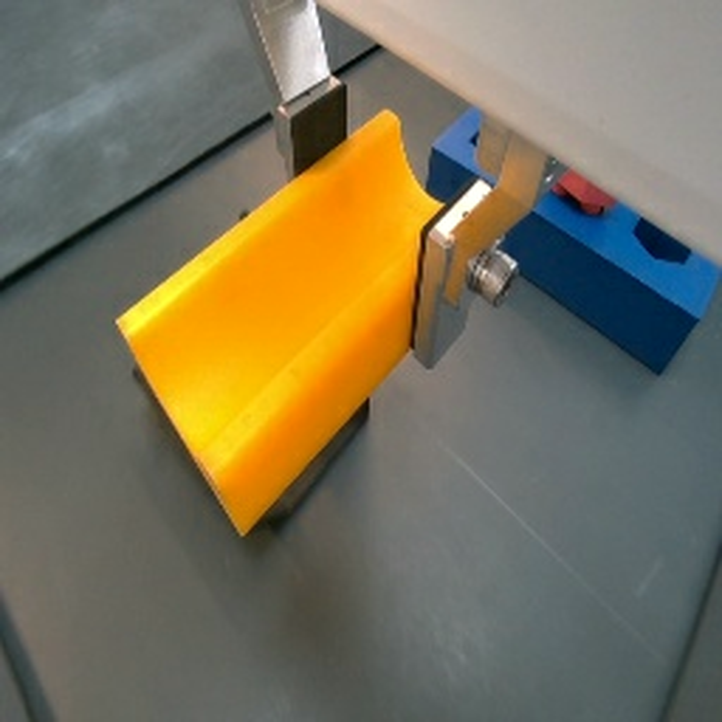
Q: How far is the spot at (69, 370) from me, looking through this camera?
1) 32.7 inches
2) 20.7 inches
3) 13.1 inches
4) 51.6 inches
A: 3
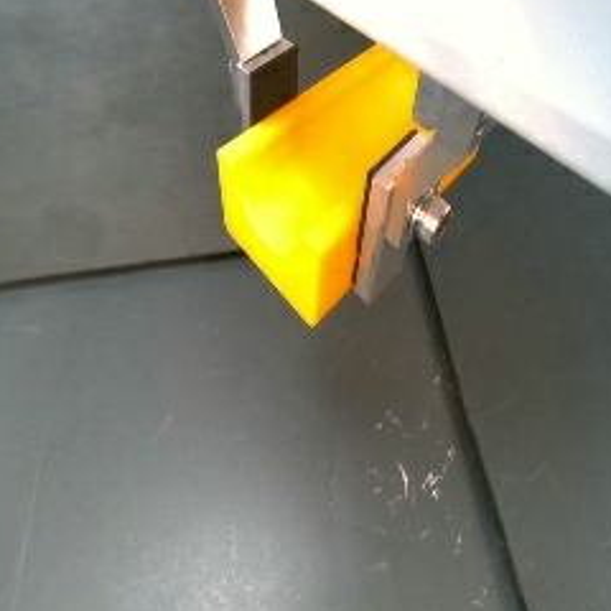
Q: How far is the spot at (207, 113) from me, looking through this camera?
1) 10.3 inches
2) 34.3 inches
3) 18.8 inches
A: 1
